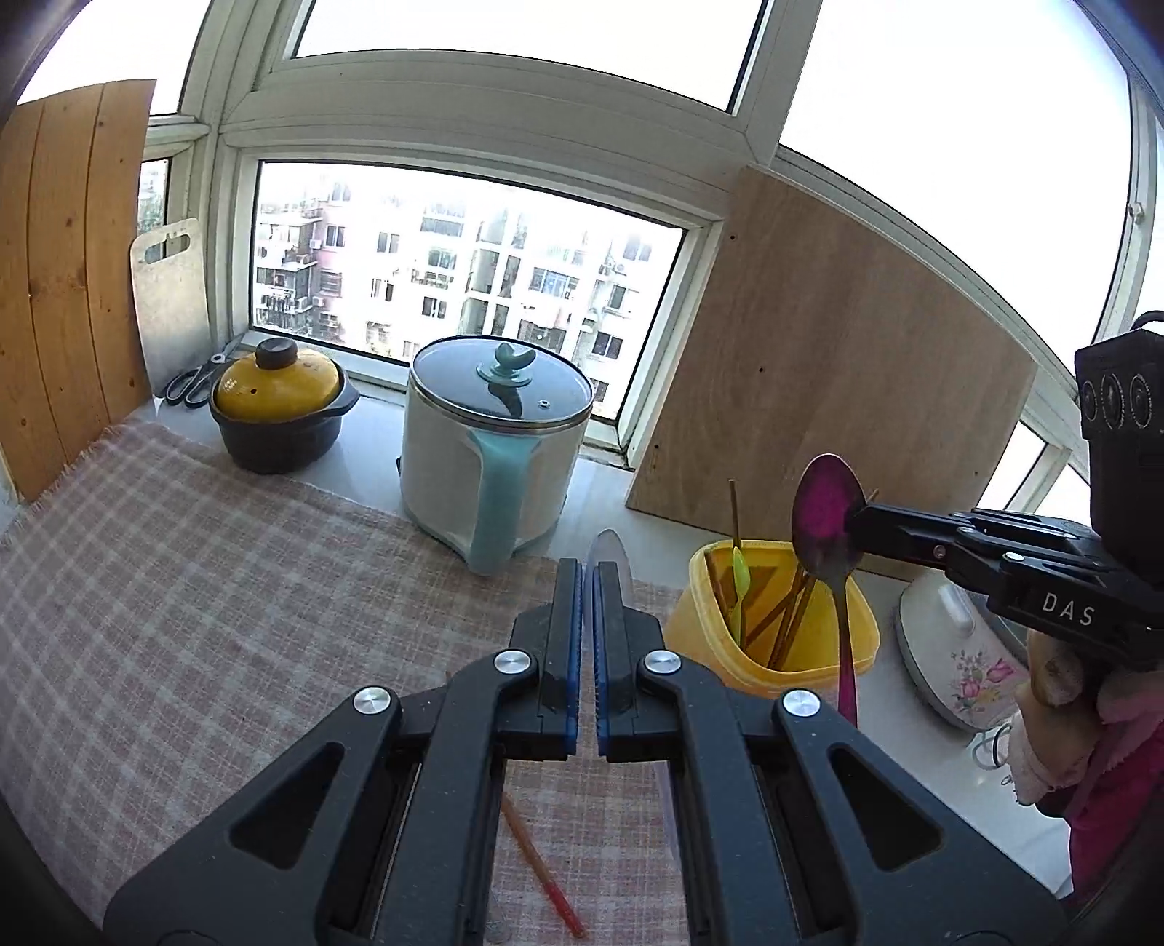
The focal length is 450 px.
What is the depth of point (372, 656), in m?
0.29
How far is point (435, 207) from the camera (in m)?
0.49
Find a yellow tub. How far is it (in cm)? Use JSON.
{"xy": [697, 632], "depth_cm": 25.3}
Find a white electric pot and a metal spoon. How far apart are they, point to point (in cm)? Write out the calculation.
White electric pot: at (495, 418), depth ~ 32.3 cm
Metal spoon: at (830, 494), depth ~ 15.3 cm
Gap in the image plane ~ 16.5 cm
Depth gap = 32.3 - 15.3 = 17.0 cm
Total distance = sqrt(gap in the image plane**2 + depth gap**2) = sqrt(16.5**2 + 17.0**2) = 23.7 cm
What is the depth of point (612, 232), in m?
0.50
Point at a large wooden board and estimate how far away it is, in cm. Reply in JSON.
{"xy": [826, 343], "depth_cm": 43.4}
